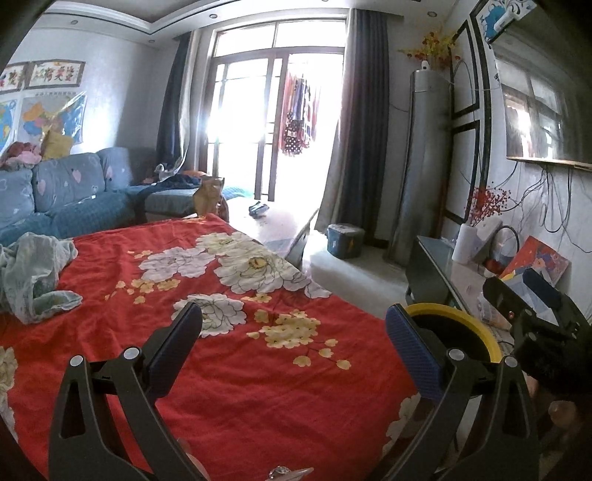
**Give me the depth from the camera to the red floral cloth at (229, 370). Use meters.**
0.216 m

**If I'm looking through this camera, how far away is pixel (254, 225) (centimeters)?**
119.9 cm

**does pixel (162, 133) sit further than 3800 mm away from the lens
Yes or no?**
no

